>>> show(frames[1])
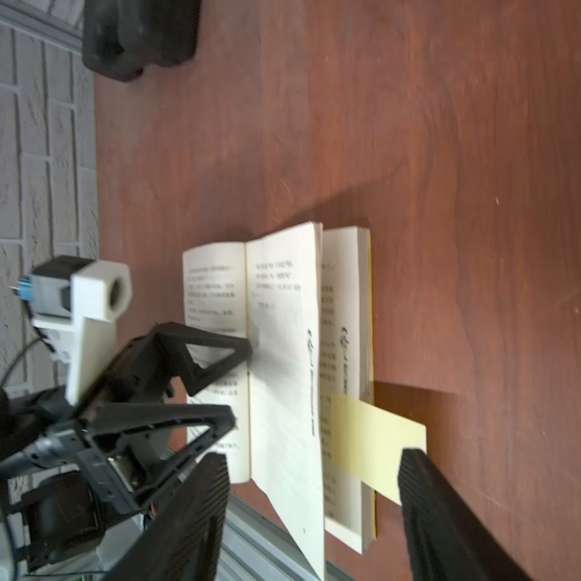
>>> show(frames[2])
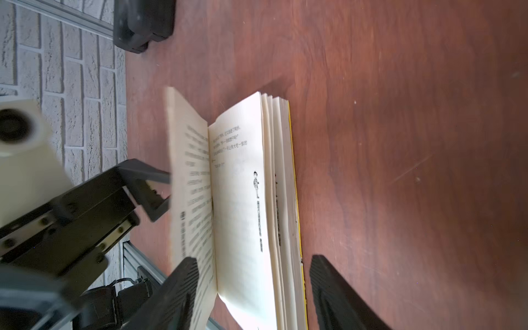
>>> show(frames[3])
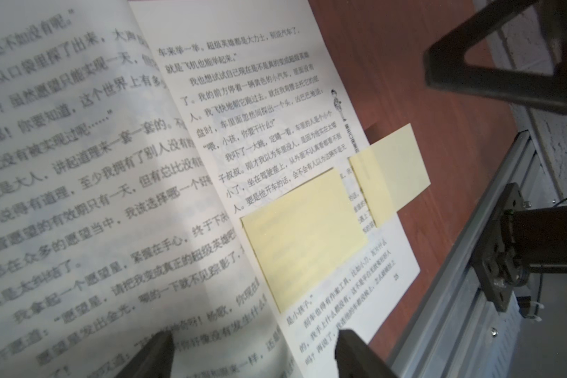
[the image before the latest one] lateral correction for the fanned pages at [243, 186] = Left
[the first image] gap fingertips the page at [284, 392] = 176 millimeters
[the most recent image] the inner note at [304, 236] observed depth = 147 millimeters
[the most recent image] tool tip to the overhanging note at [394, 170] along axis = 136 millimeters
